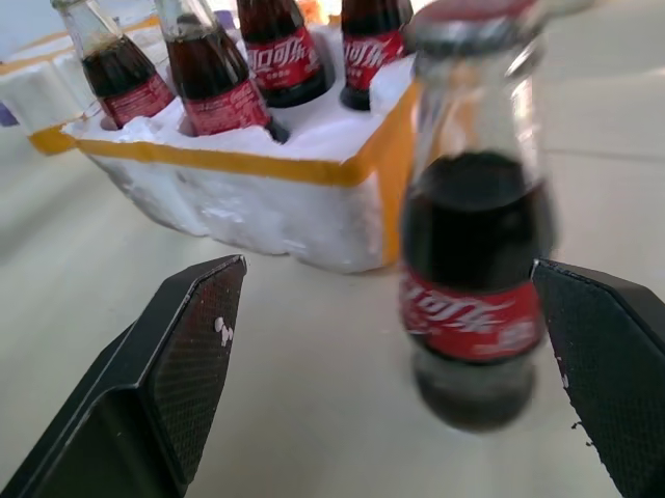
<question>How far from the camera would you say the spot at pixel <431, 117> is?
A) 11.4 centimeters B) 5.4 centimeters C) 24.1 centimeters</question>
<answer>A</answer>
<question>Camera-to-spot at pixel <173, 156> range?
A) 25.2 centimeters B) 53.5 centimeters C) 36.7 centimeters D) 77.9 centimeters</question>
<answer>A</answer>
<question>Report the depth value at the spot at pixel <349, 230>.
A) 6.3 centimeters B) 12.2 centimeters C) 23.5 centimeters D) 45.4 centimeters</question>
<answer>C</answer>
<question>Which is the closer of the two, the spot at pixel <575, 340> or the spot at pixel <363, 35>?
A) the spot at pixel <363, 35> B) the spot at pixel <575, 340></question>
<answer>B</answer>
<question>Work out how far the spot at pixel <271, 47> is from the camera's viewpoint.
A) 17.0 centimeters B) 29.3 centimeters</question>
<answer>B</answer>
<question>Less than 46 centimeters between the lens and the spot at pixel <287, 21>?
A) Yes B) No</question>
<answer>A</answer>
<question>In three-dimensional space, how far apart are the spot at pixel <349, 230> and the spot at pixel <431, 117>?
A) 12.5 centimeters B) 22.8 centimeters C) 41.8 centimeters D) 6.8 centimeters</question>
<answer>A</answer>
